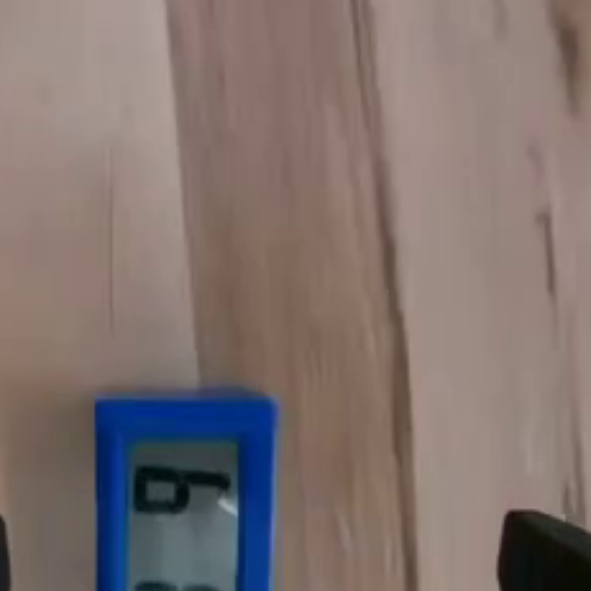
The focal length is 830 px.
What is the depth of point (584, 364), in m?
0.179
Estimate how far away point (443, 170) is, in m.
0.170
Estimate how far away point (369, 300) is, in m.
0.174
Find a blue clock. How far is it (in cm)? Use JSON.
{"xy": [182, 551], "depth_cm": 16.8}
